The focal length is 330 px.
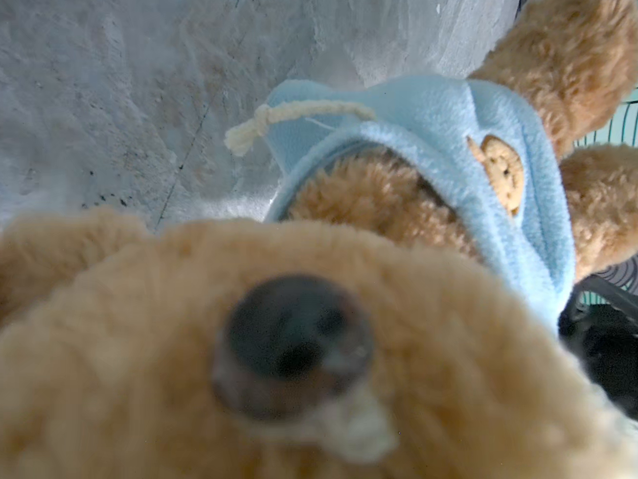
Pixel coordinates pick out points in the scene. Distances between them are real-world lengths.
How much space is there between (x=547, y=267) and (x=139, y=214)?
18.4 cm

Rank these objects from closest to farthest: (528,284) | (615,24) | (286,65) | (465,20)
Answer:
(528,284) → (615,24) → (286,65) → (465,20)

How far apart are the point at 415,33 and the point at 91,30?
0.291 m

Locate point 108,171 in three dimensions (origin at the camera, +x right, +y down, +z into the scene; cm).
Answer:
(-9.2, -2.7, 14.0)

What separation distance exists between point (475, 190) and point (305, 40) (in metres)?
0.160

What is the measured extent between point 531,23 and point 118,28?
0.627ft

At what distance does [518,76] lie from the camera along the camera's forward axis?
0.563ft

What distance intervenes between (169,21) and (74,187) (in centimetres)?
8.0

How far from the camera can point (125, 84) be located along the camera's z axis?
0.139 meters

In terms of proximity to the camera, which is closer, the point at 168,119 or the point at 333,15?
the point at 168,119

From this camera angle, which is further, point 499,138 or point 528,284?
point 499,138

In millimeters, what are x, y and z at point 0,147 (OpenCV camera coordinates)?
(-112, -30, 110)

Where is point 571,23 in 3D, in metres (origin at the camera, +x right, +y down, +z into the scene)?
(0.116, -0.092, 0.170)

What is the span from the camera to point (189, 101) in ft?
0.538

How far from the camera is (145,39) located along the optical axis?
14.3 centimetres

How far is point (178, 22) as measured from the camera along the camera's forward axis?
0.500 feet

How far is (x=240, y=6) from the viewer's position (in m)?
0.177

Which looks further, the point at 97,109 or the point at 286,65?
the point at 286,65

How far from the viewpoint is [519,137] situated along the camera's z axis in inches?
5.89

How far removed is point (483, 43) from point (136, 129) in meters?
0.515

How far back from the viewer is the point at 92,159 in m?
0.134

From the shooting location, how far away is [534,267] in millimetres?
123

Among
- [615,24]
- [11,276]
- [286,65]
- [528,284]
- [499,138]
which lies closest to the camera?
[11,276]
